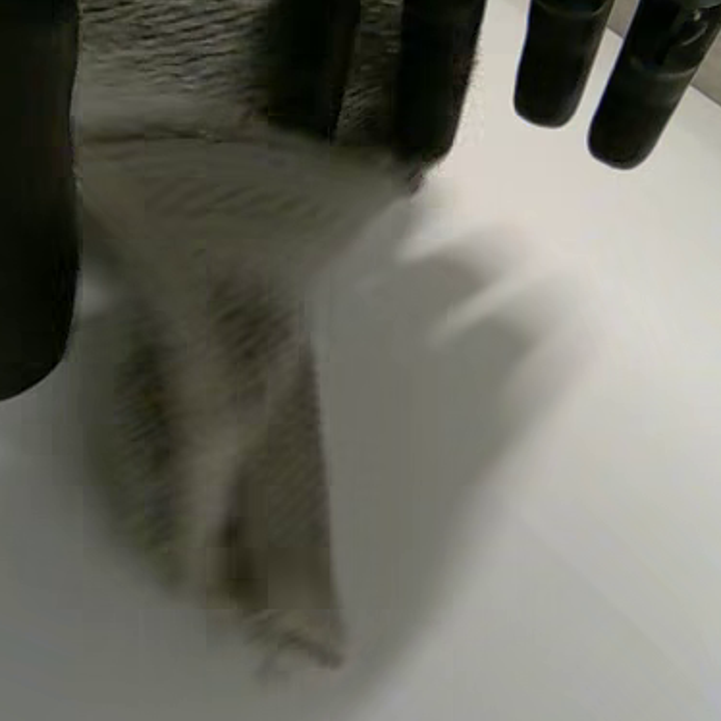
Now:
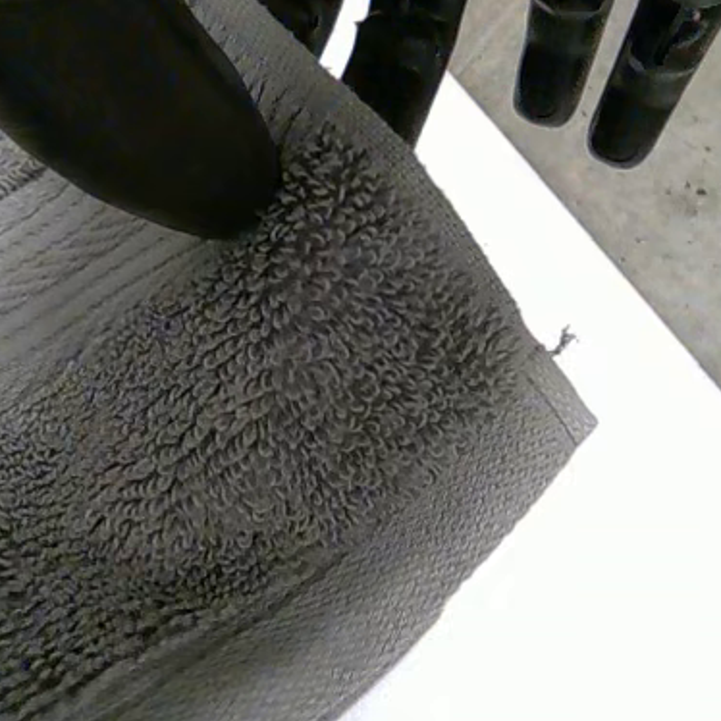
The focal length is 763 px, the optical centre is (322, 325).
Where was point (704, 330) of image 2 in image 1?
out of view
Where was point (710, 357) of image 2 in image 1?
out of view
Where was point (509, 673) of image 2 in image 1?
out of view
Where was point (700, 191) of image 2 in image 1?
out of view
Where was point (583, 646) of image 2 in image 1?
out of view
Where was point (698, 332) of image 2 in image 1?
out of view
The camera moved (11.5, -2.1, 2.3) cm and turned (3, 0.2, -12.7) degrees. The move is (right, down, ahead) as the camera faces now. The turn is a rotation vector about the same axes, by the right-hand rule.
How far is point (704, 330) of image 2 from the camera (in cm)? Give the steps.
Same point in image 1: out of view, so can't triangulate
Depth by eye ≈ 53.5 cm
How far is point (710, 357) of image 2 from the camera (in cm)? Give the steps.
Same point in image 1: out of view, so can't triangulate
Depth by eye ≈ 53.4 cm
